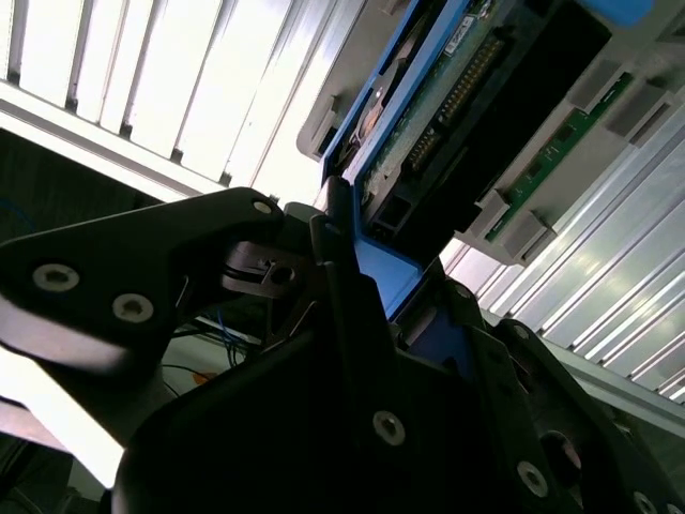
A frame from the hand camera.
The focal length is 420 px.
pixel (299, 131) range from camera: 31.0 centimeters.
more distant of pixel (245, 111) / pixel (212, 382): Pixel (245, 111).
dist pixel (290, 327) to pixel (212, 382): 3.2 centimeters.
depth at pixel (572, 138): 27.7 centimeters.
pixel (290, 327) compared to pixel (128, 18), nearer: Pixel (290, 327).
